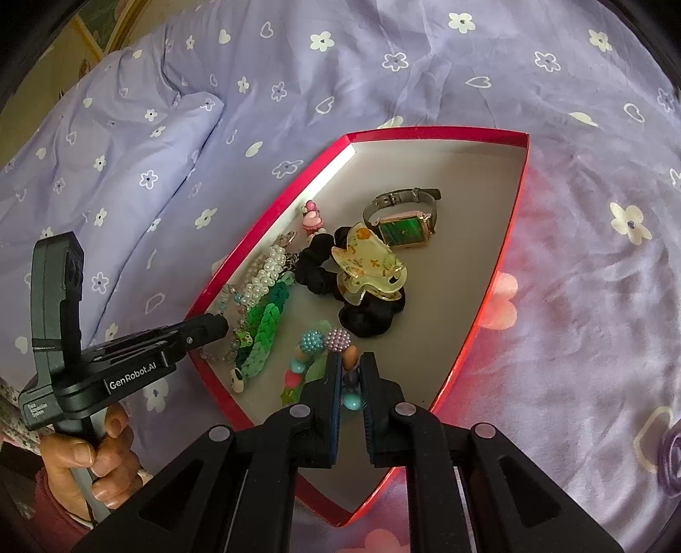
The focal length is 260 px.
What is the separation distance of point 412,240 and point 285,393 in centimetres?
12.7

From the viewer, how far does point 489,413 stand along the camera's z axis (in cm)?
9.8

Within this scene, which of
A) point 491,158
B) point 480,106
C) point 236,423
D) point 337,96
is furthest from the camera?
point 337,96

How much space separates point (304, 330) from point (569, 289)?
0.171 meters

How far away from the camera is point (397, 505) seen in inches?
3.57

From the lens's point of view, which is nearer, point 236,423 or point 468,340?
point 468,340

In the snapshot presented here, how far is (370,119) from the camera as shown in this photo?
0.300 m

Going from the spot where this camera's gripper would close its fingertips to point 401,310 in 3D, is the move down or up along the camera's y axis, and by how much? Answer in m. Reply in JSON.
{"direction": "up", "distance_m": 0.025}

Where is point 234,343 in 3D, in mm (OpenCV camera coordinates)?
(-81, 38, 176)

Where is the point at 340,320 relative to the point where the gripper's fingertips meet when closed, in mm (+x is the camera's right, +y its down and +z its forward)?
(-4, -20, 22)

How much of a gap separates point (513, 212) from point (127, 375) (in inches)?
8.77

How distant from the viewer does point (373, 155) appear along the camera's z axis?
260 millimetres

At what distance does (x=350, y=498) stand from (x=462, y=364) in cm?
8.6

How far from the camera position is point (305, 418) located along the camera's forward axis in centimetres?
7.4

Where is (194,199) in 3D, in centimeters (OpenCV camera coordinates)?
(-27.6, -16.8, 39.9)

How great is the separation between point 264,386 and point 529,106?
373mm

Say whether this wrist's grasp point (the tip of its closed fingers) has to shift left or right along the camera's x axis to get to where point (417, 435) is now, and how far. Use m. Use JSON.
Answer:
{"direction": "right", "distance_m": 0.019}

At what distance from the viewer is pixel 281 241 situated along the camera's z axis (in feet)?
0.761

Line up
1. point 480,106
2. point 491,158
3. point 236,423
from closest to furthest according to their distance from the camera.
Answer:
1. point 236,423
2. point 491,158
3. point 480,106

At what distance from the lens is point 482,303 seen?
0.101 m

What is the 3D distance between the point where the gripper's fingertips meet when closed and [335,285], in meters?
0.056

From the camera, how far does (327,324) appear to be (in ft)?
0.536

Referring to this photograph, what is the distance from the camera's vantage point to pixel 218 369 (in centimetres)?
18.1

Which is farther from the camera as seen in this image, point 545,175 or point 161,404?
point 161,404

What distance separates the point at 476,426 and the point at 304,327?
0.424 ft

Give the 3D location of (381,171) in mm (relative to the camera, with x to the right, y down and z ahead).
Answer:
(36, -119, 238)
